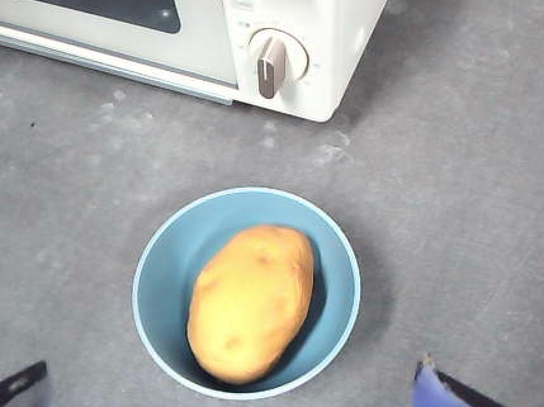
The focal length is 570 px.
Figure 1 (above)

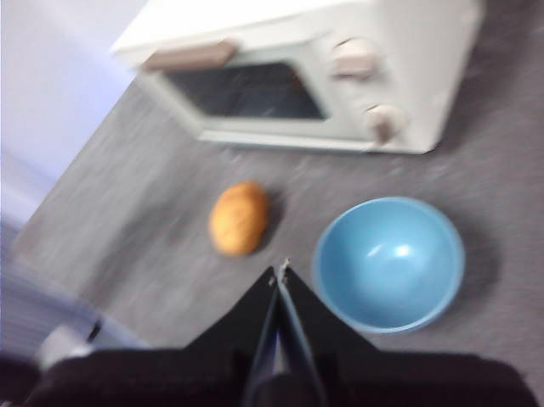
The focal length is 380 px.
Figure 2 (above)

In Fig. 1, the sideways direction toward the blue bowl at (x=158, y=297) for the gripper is left.
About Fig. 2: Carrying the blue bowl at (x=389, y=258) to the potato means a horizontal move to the left in the frame.
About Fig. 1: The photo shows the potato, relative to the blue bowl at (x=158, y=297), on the right.
